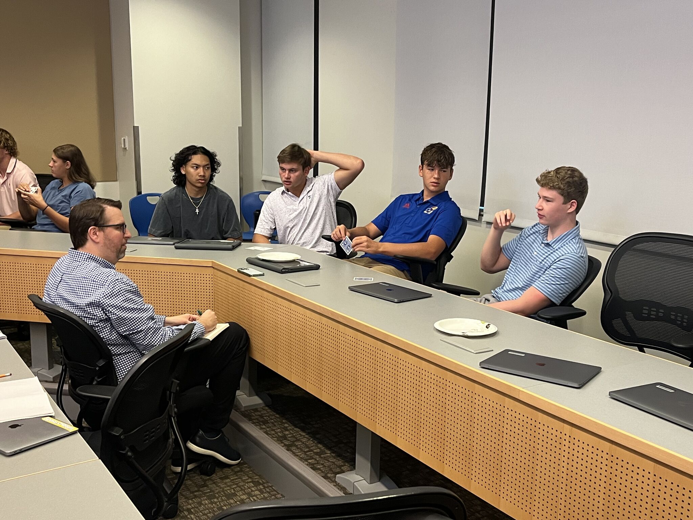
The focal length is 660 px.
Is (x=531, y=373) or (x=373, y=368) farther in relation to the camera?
(x=373, y=368)

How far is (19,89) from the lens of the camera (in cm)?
545

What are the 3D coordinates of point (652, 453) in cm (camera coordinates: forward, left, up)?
(131, -60, -38)

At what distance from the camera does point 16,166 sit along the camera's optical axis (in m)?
4.82

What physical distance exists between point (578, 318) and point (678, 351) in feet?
3.69

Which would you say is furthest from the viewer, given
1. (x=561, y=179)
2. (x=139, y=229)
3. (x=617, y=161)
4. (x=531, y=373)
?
(x=139, y=229)

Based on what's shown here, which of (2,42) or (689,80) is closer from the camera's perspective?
(689,80)

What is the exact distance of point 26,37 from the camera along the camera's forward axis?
540 centimetres

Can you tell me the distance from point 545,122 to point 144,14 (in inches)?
131

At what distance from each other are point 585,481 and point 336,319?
1.01 m

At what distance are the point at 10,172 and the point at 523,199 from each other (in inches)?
142

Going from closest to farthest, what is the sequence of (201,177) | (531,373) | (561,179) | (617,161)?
1. (531,373)
2. (561,179)
3. (617,161)
4. (201,177)

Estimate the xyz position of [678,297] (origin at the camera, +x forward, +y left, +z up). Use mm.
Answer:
(2400, -1206, -137)

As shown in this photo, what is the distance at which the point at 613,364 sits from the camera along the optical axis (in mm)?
1754

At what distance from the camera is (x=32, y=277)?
3.33m

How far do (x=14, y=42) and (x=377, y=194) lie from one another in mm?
3228

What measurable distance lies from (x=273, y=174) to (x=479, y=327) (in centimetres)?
431

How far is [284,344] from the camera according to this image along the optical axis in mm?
2600

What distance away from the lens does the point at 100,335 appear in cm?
219

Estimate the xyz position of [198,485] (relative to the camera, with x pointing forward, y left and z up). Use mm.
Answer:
(2572, 575, -877)

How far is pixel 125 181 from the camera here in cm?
568

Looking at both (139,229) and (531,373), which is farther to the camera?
(139,229)

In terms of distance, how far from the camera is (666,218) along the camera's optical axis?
3025 millimetres
